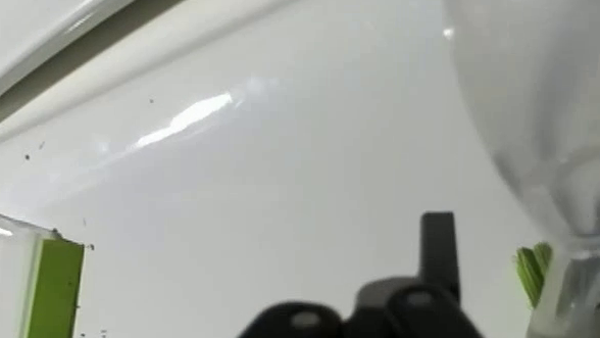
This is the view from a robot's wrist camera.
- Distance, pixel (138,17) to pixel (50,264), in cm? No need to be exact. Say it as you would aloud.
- nine centimetres
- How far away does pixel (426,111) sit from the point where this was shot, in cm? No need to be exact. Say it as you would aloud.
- twenty-four centimetres
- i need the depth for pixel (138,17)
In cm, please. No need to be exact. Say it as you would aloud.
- twenty-seven centimetres
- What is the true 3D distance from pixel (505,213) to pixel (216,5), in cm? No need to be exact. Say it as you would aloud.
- twelve centimetres
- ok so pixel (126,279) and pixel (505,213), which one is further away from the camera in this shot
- pixel (126,279)
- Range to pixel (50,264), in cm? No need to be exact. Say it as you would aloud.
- twenty-seven centimetres
